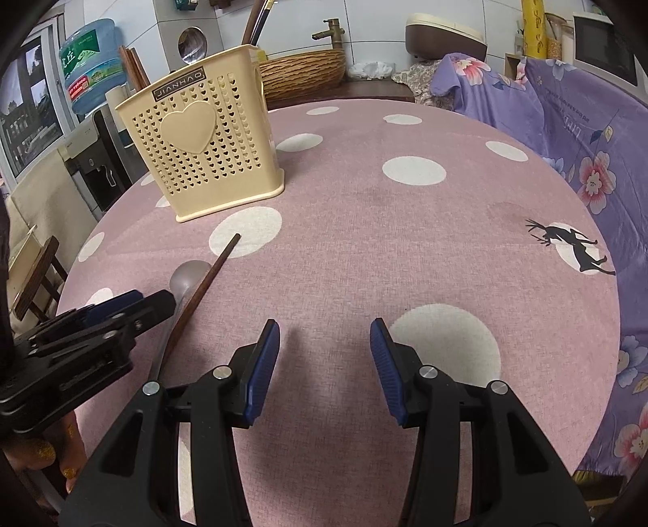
depth reading for the spoon @ column 188, row 276 (inches) = 7.4
the wicker basin @ column 303, row 73 depth (inches) = 22.5
nearer to lens (the surface at column 382, row 62 / the surface at column 474, row 151) = surface at column 474, row 151
camera range to the surface at column 494, row 431 (inches) = 1.7
Euclidean distance the surface at column 494, row 431 to the surface at column 491, row 83 (inches) = 28.7
